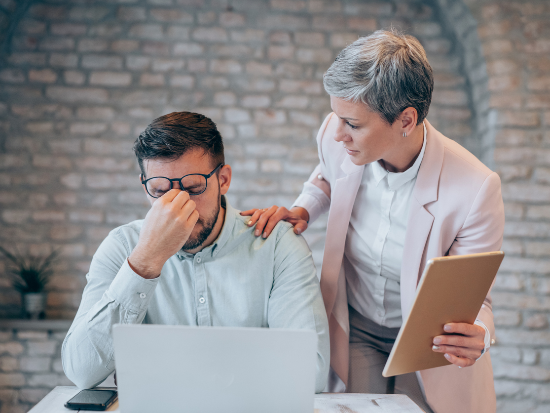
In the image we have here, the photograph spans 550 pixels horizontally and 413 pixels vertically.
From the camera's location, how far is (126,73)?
9.19 ft

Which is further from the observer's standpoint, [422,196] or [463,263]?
[422,196]

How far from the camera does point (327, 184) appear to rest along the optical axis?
1.77 m

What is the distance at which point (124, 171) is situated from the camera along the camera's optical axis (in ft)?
9.25

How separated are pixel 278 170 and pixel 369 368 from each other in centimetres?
154

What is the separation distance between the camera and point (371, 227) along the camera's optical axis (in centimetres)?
150

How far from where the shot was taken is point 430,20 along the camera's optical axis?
2.87 metres

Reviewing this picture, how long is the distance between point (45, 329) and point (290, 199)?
1.73 meters

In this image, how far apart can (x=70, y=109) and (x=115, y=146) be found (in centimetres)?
38

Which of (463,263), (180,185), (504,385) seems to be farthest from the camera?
(504,385)

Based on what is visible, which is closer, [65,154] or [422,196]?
[422,196]

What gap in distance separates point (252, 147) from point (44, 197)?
139 centimetres

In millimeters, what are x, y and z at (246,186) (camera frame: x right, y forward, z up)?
(-185, 2838, 129)

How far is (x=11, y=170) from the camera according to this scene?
2.80 metres

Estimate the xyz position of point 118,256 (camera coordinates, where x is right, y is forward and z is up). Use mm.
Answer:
(-486, 1332, -153)

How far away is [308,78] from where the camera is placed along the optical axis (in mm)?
2844

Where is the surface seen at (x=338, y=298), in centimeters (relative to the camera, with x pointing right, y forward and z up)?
(23, 157, -34)

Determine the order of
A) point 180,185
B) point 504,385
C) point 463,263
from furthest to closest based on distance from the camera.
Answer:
1. point 504,385
2. point 180,185
3. point 463,263

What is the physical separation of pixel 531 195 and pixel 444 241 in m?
1.55

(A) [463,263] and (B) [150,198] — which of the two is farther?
(B) [150,198]

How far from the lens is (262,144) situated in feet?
9.33

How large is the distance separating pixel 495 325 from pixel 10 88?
11.1 ft

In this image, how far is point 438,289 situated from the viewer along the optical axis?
99 centimetres
